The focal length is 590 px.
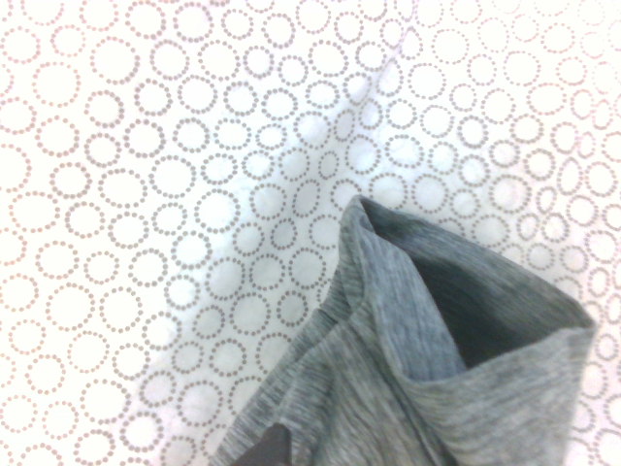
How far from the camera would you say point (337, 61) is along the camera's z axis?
22.7 cm

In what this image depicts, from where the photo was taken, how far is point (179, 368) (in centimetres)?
21.5

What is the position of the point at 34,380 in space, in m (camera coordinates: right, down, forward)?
(-0.097, 0.053, 0.207)

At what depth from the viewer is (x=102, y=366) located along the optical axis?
211 mm

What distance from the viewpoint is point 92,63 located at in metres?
0.213

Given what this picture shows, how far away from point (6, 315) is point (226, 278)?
0.251 feet

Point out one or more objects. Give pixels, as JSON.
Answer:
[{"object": "clothes", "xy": [438, 379]}]

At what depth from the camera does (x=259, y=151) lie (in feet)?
0.728

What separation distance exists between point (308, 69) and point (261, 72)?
0.058 feet

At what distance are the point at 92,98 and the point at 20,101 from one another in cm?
2.4

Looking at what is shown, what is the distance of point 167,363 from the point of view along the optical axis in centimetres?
21.4

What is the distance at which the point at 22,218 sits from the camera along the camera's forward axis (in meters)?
0.209

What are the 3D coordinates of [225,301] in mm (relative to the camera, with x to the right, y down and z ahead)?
(-32, 28, 218)

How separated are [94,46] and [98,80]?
1.2cm

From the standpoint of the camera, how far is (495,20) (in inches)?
9.33
